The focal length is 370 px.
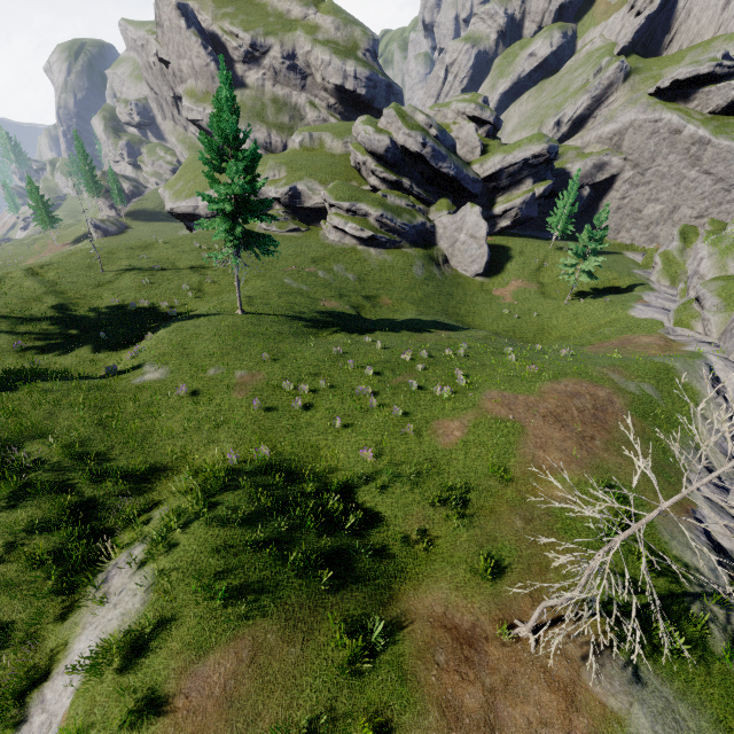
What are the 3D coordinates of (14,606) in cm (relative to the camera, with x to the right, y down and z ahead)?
(-1007, 683, 1048)

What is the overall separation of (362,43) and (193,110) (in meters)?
31.3

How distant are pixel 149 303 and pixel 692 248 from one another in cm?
6241

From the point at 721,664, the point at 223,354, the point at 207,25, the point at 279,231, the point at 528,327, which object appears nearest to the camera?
the point at 721,664

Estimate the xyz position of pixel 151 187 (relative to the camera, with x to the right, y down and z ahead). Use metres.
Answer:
(-46.44, -38.76, 79.25)

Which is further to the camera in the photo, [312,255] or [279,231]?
[279,231]

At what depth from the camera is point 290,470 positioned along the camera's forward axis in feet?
49.9

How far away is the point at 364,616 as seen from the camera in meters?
10.0

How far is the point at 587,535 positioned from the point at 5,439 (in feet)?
74.8

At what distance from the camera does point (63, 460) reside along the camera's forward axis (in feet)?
48.3

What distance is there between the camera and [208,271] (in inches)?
1464

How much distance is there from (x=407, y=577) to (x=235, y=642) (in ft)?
17.8

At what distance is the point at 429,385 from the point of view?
69.1 ft

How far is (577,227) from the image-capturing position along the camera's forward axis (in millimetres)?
63312

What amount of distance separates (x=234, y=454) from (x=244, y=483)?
9.58ft

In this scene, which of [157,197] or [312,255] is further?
[157,197]

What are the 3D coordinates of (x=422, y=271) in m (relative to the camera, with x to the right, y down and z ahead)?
(7.01, -12.07, 46.25)

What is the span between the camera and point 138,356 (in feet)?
73.1

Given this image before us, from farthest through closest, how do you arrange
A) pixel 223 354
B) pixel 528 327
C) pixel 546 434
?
pixel 528 327 → pixel 223 354 → pixel 546 434

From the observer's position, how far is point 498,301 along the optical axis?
151 ft

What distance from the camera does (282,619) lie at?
938 cm

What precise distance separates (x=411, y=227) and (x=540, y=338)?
22.4 m

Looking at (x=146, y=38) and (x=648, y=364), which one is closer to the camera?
(x=648, y=364)
